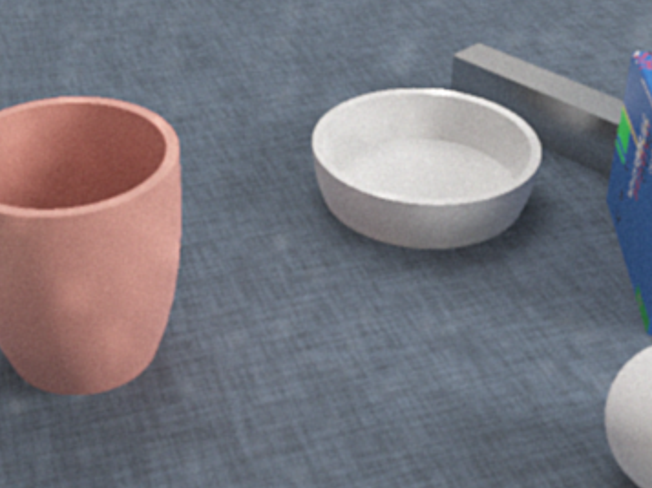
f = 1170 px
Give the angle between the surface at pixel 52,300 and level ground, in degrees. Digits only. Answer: 86
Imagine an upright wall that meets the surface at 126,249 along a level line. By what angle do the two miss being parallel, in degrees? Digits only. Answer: 1
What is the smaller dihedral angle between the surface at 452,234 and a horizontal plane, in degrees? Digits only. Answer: 75
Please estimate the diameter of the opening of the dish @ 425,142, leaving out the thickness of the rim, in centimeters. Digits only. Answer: 7
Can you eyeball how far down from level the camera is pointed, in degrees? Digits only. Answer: 35
